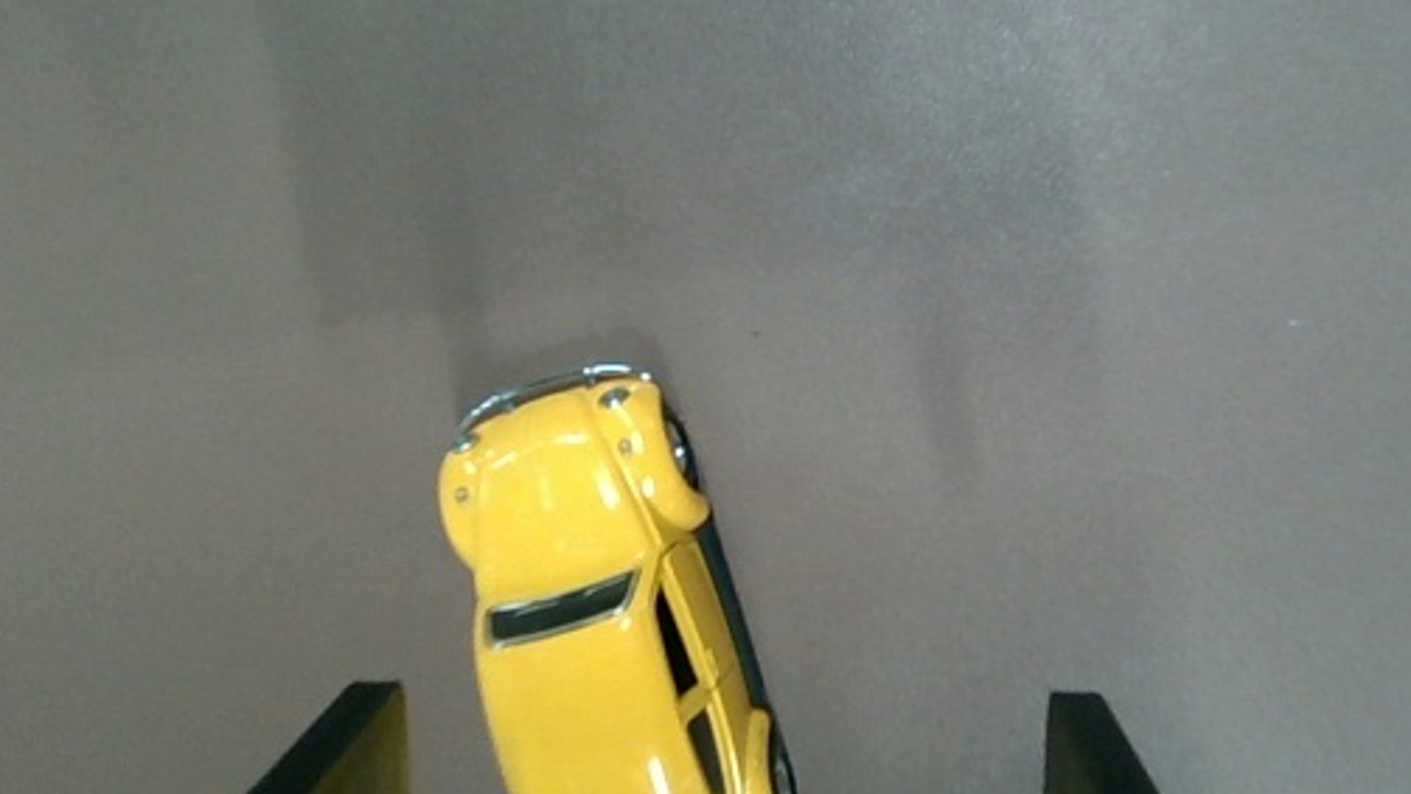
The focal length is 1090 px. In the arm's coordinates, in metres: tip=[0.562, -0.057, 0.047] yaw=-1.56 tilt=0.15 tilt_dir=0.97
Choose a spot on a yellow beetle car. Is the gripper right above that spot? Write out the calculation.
Yellow beetle car: at (649, 775)
Going straight down, the gripper lands at: (780, 645)
Gap right in the picture ≈ -0.019 m
Gap up in the picture ≈ -0.013 m
Picture right, in the arm's axes = (cos(yaw), sin(yaw)) = (cos(-1.56), sin(-1.56)) = (0.011, -1.000)
Picture up, in the arm's axes = (-sin(yaw), cos(yaw)) = (1.000, 0.011)
Move = gap right * picture right + gap up * picture up = -0.019 * (0.011, -1.000) + (-0.013) * (1.000, 0.011) = (-0.013, 0.019) m
New position = tip + move = (0.562, -0.057) + (-0.013, 0.019) = (0.549, -0.038) m
Length of the move = sqrt((-0.013)^2 + 0.019^2) = 0.023 m
Lined up (within 0.02 m)? 0.023 >= 0.02, so no
